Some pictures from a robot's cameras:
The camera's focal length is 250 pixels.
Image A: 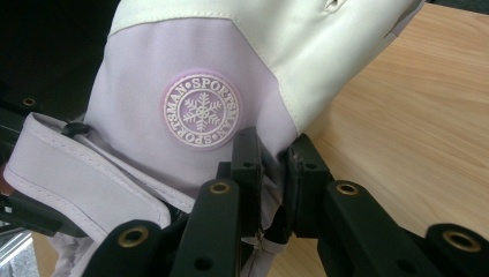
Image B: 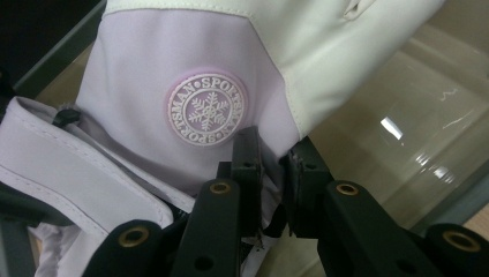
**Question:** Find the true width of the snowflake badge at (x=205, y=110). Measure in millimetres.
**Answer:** 27

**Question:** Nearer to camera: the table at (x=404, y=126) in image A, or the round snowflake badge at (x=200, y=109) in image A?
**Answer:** round snowflake badge

